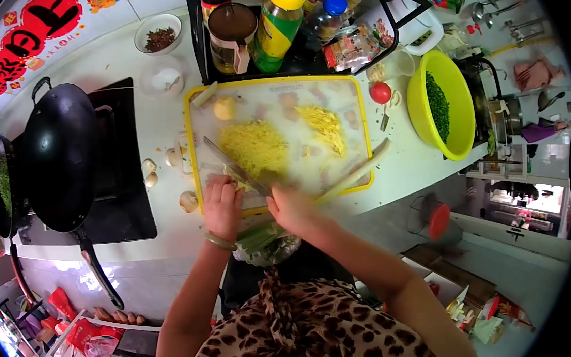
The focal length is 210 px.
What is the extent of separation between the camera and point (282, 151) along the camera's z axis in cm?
45.3

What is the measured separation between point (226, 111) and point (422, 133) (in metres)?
0.575

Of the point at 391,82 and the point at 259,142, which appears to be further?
the point at 391,82

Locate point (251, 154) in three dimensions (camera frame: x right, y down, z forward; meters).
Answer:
(-0.069, -0.048, 0.423)

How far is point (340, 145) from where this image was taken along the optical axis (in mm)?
468

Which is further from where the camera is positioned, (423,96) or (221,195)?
(423,96)

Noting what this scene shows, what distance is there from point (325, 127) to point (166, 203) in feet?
1.328

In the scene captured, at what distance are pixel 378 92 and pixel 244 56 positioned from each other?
382 millimetres

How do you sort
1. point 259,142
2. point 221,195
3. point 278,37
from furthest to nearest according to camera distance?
point 259,142 → point 221,195 → point 278,37

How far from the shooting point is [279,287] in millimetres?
298

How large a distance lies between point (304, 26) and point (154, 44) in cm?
35.1

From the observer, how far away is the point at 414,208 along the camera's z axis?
1.639 meters

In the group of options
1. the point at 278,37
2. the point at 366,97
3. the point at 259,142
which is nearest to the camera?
the point at 278,37

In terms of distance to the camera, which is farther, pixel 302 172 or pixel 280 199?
pixel 302 172

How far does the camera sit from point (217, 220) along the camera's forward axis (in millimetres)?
381

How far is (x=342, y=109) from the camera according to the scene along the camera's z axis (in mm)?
491

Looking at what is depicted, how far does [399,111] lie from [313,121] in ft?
1.018

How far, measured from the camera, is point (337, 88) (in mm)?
477

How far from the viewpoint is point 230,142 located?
40.9 cm

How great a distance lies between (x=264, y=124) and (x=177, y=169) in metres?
0.214

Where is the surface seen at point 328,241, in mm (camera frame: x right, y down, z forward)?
(75, 109, 346)

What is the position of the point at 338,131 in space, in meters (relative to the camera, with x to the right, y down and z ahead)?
(0.121, -0.104, 0.458)

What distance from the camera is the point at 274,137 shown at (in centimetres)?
43.9
